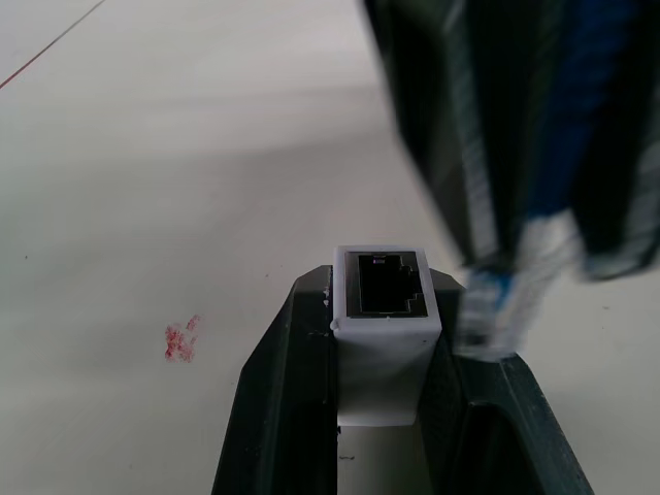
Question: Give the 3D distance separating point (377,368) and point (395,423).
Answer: 0.7in

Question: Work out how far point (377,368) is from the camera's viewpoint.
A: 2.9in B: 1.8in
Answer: A

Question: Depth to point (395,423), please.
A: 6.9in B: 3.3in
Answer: B

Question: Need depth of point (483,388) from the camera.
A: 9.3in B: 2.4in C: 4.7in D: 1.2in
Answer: B

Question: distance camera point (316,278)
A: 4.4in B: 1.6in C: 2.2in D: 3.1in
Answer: D

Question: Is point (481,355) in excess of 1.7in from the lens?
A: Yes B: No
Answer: A

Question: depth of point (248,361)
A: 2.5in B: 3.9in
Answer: A

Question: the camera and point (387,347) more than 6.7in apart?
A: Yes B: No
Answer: B

